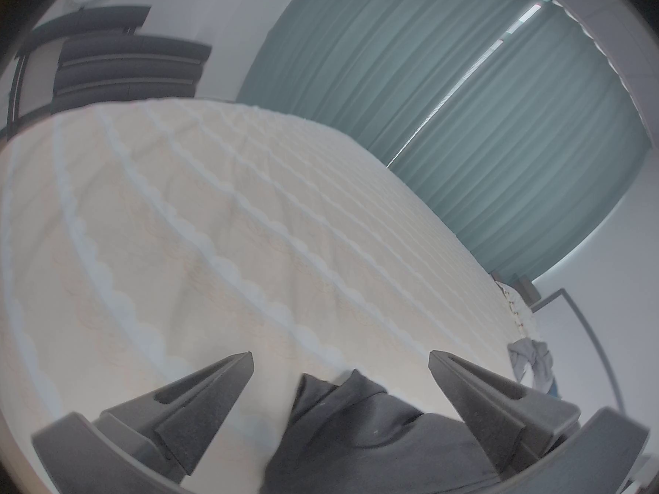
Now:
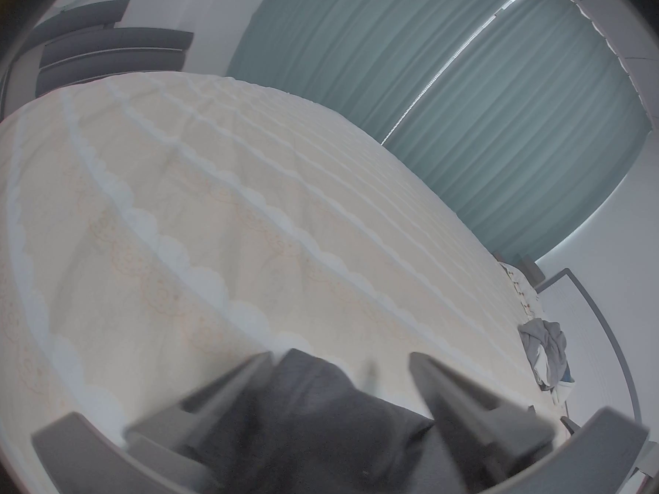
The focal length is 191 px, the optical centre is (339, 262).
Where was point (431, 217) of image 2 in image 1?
[431, 245]
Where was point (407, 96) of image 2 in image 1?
[415, 120]
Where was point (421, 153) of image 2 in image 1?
[425, 176]
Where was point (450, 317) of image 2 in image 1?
[440, 337]
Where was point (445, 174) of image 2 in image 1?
[448, 197]
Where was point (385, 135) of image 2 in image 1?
[391, 157]
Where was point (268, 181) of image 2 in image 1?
[305, 228]
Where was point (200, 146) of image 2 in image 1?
[250, 194]
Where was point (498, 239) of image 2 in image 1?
[497, 259]
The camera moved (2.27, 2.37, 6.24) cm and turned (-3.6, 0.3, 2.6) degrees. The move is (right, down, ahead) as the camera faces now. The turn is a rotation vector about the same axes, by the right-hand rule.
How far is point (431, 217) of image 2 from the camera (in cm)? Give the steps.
Match in image 1: (431, 245)
Lens distortion: too large to triangulate
Depth by eye ≈ 48.5 cm
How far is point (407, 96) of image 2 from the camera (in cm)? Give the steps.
Match in image 1: (415, 120)
Lens distortion: too large to triangulate
Depth by eye ≈ 106.9 cm
